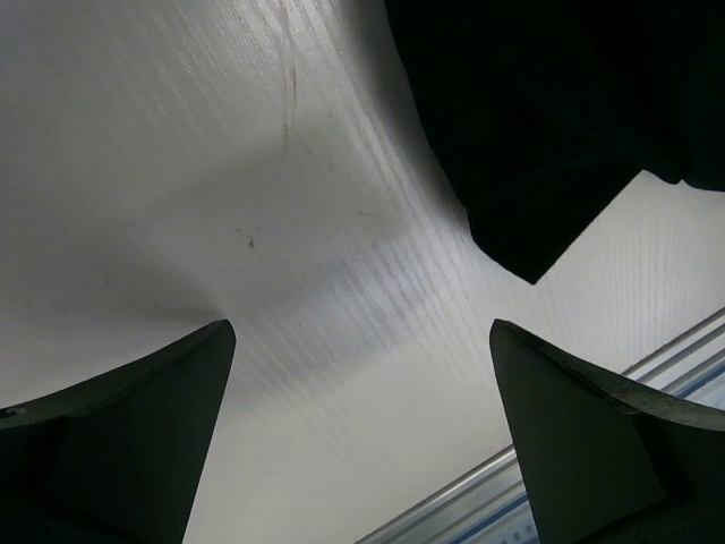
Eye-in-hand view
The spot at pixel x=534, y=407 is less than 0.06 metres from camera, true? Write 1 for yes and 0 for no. 0
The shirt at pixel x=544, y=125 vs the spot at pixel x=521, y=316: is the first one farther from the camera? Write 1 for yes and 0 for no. 0
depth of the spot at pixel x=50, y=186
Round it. approx. 12 centimetres
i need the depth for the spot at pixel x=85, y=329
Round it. approx. 14 centimetres
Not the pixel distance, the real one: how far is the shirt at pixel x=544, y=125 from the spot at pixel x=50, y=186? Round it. approx. 14 centimetres
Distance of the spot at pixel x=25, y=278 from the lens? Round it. approx. 12 centimetres
